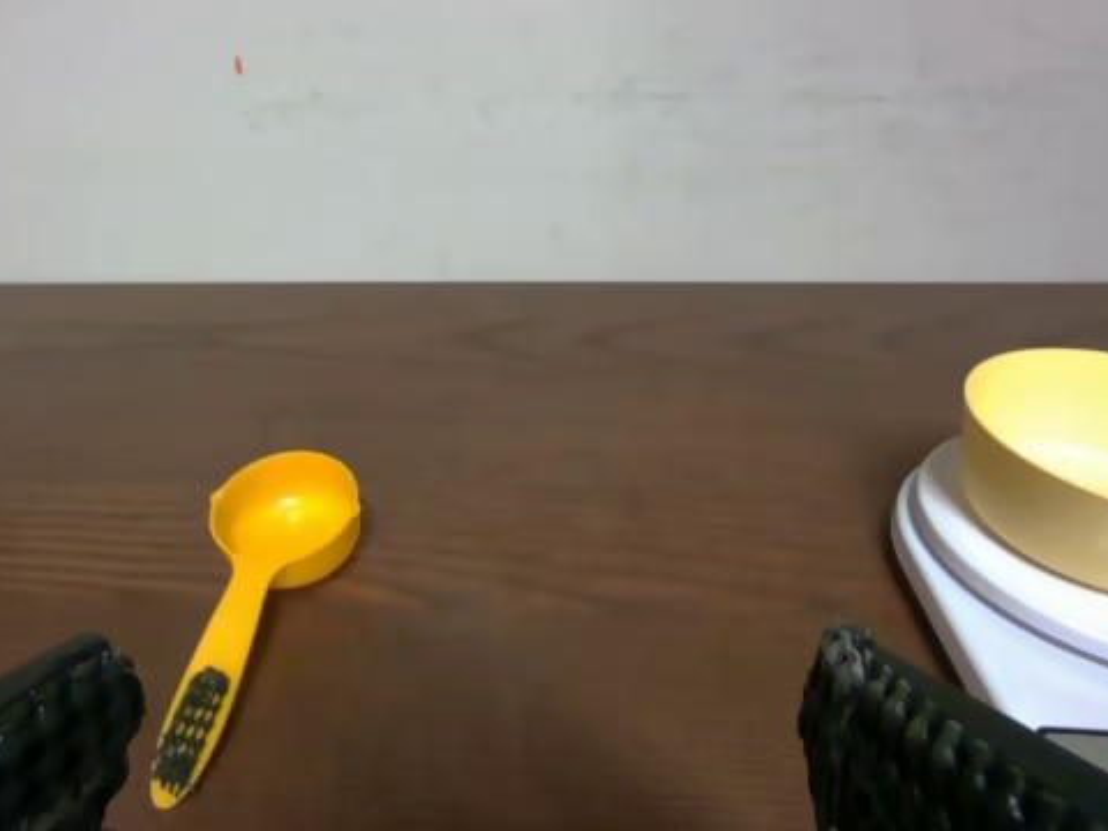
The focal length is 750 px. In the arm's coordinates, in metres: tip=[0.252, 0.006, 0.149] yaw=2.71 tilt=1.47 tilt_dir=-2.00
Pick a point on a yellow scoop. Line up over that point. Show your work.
Yellow scoop: pixel (282, 508)
Spot straight below the gripper: below the image
Error right in the image ≈ -0.091 m
Error up in the image ≈ 0.208 m
Image right, in the arm's axes = (cos(yaw), sin(yaw)) = (cos(2.71), sin(2.71)) = (-0.908, 0.418)
Image up, in the arm's axes = (-sin(yaw), cos(yaw)) = (-0.418, -0.908)
Move = error right × image right + error up × image up = -0.091 × (-0.908, 0.418) + 0.208 × (-0.418, -0.908) = (-0.004, -0.227) m
Goal = tip + move = (0.252, 0.006) + (-0.004, -0.227) = (0.248, -0.221) m
Distance to move = √((-0.004)² + (-0.227)²) = 0.227 m
Lined up already (within 0.02 m)? 0.227 ≥ 0.02, so no
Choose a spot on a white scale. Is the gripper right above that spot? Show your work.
White scale: pixel (1083, 659)
Spot straight below the gripper: below the image
Error right in the image ≈ 0.207 m
Error up in the image ≈ 0.111 m
Image right, in the arm's axes = (cos(yaw), sin(yaw)) = (cos(2.71), sin(2.71)) = (-0.908, 0.418)
Image up, in the arm's axes = (-sin(yaw), cos(yaw)) = (-0.418, -0.908)
Move = error right × image right + error up × image up = 0.207 × (-0.908, 0.418) + 0.111 × (-0.418, -0.908) = (-0.234, -0.014) m
Goal = tip + move = (0.252, 0.006) + (-0.234, -0.014) = (0.018, -0.008) m
Distance to move = √((-0.234)² + (-0.014)²) = 0.234 m
Lined up (within 0.02 m)? 0.234 ≥ 0.02, so no
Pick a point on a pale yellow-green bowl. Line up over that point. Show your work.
Pale yellow-green bowl: pixel (1083, 418)
Spot straight below the gripper: below the image
Error right in the image ≈ 0.258 m
Error up in the image ≈ 0.208 m
Image right, in the arm's axes = (cos(yaw), sin(yaw)) = (cos(2.71), sin(2.71)) = (-0.908, 0.418)
Image up, in the arm's axes = (-sin(yaw), cos(yaw)) = (-0.418, -0.908)
Move = error right × image right + error up × image up = 0.258 × (-0.908, 0.418) + 0.208 × (-0.418, -0.908) = (-0.321, -0.081) m
Goal = tip + move = (0.252, 0.006) + (-0.321, -0.081) = (-0.069, -0.075) m
Distance to move = √((-0.321)² + (-0.081)²) = 0.331 m
Lined up already (within 0.02 m)? 0.331 ≥ 0.02, so no
